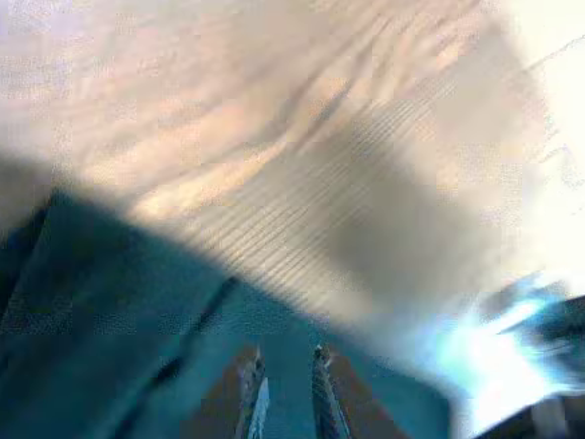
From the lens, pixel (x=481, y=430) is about 29.9 cm away.
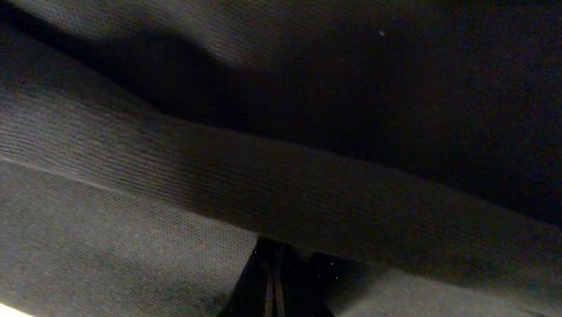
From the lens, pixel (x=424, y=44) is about 7.4 cm away.
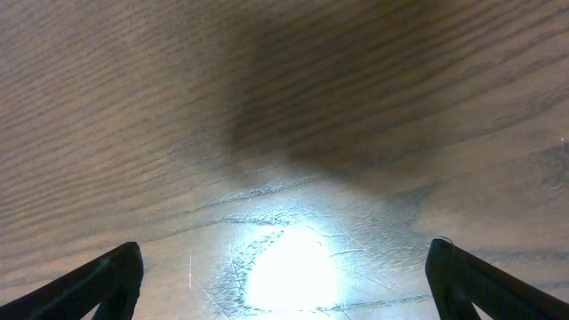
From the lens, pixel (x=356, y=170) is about 13.7 cm away.
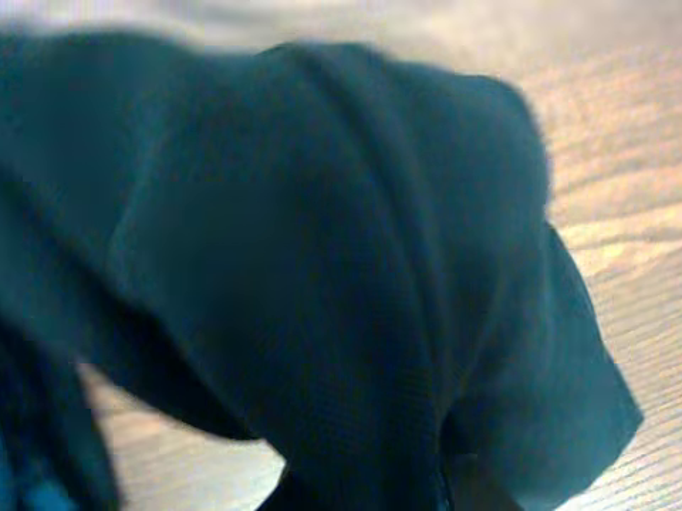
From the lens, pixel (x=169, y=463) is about 23.8 cm away.
